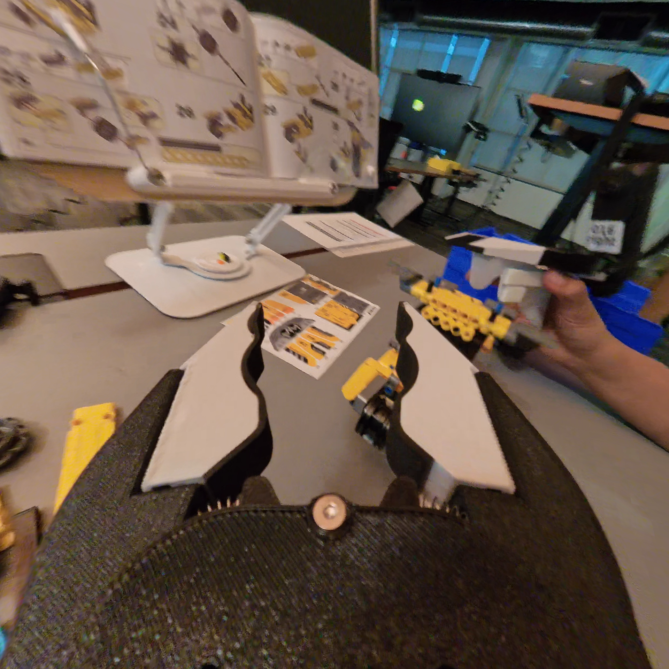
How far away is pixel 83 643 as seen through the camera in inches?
1.50

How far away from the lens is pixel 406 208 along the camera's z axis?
3.148m

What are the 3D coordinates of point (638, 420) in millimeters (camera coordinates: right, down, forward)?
(345, 98, 318)

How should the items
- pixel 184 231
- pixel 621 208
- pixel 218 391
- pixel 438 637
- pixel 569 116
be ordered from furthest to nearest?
pixel 569 116 → pixel 184 231 → pixel 621 208 → pixel 218 391 → pixel 438 637

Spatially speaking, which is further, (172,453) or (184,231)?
(184,231)

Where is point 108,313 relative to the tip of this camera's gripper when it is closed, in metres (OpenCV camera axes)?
(-0.232, -0.008, 0.135)

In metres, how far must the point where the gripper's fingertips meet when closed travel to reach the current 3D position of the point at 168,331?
0.218

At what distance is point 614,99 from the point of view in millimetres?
1150

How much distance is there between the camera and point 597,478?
10.60 inches

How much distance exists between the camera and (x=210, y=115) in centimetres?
23.8

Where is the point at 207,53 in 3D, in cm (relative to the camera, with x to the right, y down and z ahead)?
(-10.3, -22.7, 22.7)

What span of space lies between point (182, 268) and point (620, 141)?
1717mm

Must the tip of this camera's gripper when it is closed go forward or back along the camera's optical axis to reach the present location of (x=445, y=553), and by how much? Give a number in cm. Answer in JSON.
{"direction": "back", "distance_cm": 10.6}

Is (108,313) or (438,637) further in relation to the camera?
(108,313)

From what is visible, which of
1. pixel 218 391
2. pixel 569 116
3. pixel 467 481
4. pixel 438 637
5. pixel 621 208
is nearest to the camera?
pixel 438 637

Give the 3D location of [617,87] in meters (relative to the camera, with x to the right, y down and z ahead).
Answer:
(1.134, -0.988, 1.124)

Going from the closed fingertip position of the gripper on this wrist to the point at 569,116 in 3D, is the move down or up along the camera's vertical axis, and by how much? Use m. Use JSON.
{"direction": "up", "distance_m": 0.954}

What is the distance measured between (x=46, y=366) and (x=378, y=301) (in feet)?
1.247

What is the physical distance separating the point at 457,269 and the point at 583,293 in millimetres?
223

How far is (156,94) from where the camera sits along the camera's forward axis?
0.698 feet

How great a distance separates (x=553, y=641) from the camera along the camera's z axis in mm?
38

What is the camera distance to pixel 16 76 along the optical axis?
16.8 cm

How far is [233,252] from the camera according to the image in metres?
0.443

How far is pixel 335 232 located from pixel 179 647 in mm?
677

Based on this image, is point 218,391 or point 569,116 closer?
point 218,391

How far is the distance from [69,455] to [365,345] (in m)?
0.274

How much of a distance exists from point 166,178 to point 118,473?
0.764 feet
